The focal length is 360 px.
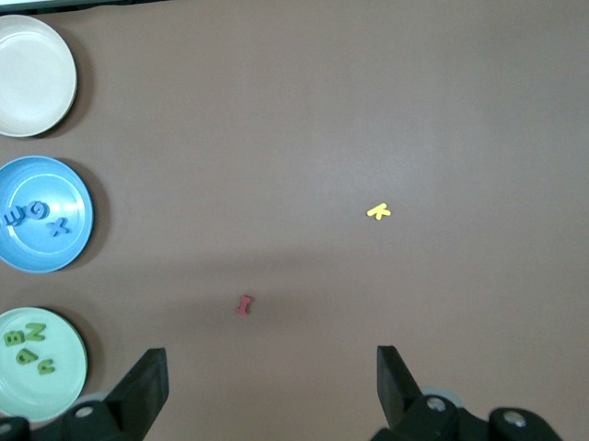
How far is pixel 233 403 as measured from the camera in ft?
2.005

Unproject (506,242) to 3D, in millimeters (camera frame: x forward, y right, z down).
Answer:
(567, 337, 32)

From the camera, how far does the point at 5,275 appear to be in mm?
630

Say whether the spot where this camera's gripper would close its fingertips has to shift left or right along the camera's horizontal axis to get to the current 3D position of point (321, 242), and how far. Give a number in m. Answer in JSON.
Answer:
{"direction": "right", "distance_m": 0.052}

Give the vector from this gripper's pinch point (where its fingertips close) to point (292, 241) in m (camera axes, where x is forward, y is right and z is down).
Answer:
(0.427, 0.004, -0.028)

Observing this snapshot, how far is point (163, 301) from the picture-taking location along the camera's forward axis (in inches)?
24.08

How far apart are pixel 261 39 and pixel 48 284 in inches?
22.17

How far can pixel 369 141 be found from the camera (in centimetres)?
57.5

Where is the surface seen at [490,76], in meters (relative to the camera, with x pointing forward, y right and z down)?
(0.557, 0.305, -0.230)

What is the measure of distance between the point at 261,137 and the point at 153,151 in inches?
7.36

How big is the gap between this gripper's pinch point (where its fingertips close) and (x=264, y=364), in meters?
0.479

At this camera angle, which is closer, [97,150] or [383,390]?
[383,390]

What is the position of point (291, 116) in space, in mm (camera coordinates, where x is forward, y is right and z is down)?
(581, -9, -173)

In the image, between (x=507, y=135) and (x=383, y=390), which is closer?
(x=383, y=390)

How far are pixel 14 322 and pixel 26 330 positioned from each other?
26 mm

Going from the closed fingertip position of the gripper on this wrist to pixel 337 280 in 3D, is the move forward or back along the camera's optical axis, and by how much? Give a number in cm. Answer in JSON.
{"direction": "forward", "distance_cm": 42.5}

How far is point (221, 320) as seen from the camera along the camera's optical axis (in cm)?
60.6

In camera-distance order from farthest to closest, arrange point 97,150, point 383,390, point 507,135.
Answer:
point 97,150 > point 507,135 > point 383,390

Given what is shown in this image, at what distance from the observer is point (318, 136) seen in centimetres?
58.0

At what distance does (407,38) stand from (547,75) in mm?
225

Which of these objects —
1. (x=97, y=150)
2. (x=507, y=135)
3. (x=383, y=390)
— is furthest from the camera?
(x=97, y=150)

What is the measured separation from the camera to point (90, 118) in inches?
23.86

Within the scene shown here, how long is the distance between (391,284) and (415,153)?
215mm

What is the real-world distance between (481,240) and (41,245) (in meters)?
0.743

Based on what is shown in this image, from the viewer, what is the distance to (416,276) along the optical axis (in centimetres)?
57.9

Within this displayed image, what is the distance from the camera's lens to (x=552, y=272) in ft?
1.849
